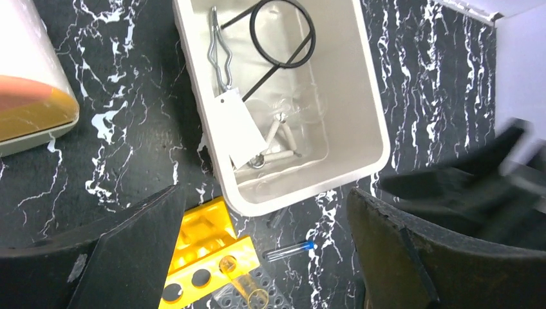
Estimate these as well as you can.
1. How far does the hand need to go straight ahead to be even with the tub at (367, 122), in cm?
17.7 cm
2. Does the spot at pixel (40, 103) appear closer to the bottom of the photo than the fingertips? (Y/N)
N
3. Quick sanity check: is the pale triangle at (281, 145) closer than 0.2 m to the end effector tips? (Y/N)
N
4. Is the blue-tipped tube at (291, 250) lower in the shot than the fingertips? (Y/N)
Y
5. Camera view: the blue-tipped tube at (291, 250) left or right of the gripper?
right
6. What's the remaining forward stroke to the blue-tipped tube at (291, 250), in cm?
8.7 cm
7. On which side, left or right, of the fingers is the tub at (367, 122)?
right
